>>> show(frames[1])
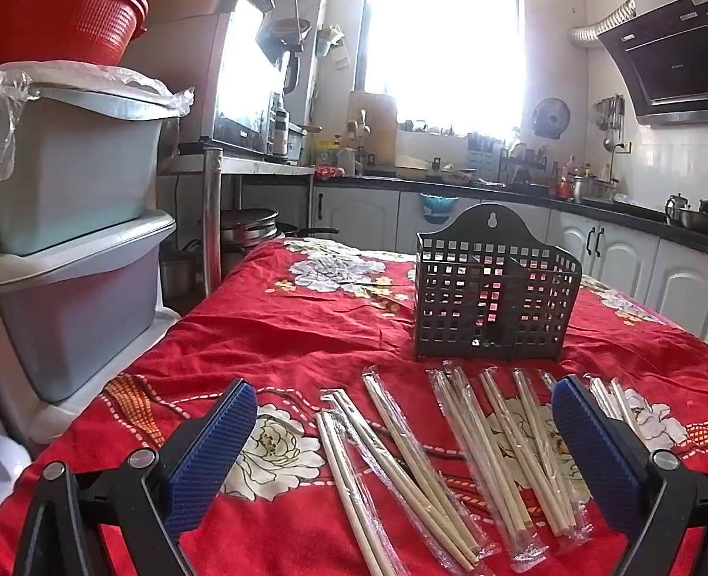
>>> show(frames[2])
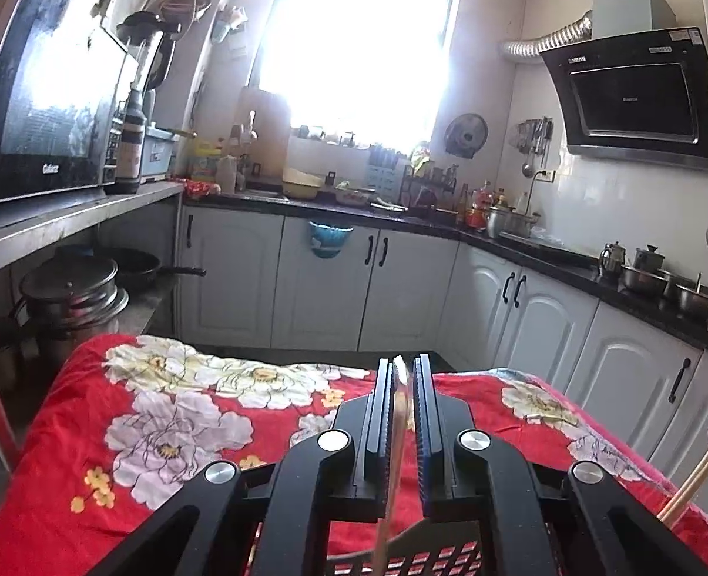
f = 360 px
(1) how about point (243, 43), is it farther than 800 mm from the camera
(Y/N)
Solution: Y
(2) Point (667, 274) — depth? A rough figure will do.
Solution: Approx. 935 mm
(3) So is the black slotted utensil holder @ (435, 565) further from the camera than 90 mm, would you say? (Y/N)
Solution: Y
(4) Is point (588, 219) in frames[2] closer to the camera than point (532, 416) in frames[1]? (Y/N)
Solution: N
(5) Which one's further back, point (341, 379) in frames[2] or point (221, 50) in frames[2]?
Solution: Point (221, 50) in frames[2]
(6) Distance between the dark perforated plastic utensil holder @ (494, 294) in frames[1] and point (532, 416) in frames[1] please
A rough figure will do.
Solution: Approx. 138 mm
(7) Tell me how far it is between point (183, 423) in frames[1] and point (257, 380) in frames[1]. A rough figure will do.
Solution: Approx. 232 mm
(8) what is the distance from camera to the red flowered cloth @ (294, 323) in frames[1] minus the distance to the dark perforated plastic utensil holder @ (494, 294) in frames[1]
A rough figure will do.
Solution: Approx. 77 mm
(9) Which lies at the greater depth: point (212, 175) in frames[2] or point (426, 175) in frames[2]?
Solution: Point (426, 175) in frames[2]
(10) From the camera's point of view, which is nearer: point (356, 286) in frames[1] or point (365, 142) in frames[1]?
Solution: Point (356, 286) in frames[1]
